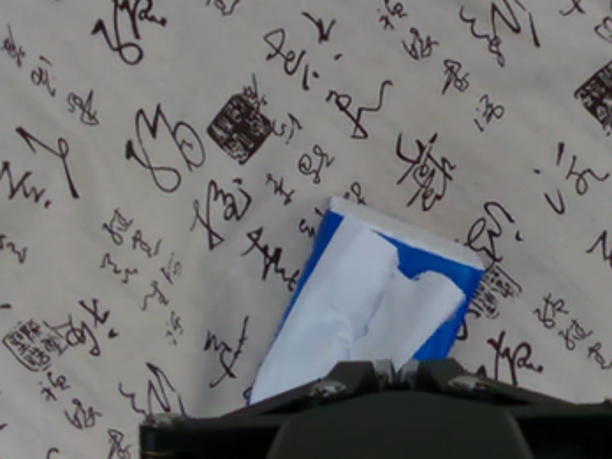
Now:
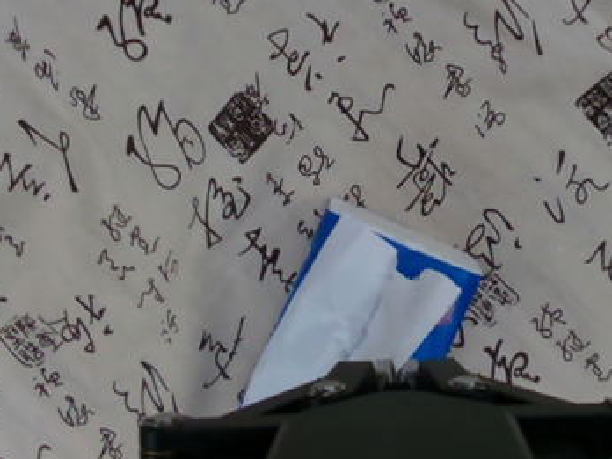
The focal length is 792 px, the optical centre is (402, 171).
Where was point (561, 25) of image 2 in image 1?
[558, 16]
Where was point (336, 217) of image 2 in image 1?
[339, 218]
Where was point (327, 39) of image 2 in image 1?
[324, 37]
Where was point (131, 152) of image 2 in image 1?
[130, 156]
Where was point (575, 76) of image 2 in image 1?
[574, 67]
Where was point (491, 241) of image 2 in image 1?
[492, 234]
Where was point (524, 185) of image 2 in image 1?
[524, 177]
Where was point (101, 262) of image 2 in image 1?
[103, 266]
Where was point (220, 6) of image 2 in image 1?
[215, 7]
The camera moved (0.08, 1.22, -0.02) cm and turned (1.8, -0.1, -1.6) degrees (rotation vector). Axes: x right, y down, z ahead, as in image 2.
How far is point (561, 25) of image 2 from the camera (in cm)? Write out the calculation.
In image 1: (558, 16)
Lens distortion: small
Without the rotation = (558, 16) rotated by (-1.8, 0.1, 1.6) degrees = (562, 46)
Disparity in y = 46 − 25 = 21 px
Pixels from centre = 46 − 171 = -125 px
Depth = (focal length × move down − pixels from centre × move ahead) ÷ disparity = (792 × 1.22 − (-125) × (-0.02)) ÷ 21 = (966.24 − 2.5) ÷ 21 = 963.74 ÷ 21 = 45.9 cm
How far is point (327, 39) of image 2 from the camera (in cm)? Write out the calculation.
In image 1: (324, 37)
Lens distortion: small
Without the rotation = (324, 37) rotated by (-1.8, 0.1, 1.6) degrees = (329, 60)
Disparity in y = 60 − 39 = 21 px
Pixels from centre = 60 − 171 = -111 px
Depth = (focal length × move down − pixels from centre × move ahead) ÷ disparity = (792 × 1.22 − (-111) × (-0.02)) ÷ 21 = (966.24 − 2.22) ÷ 21 = 964.02 ÷ 21 = 45.9 cm
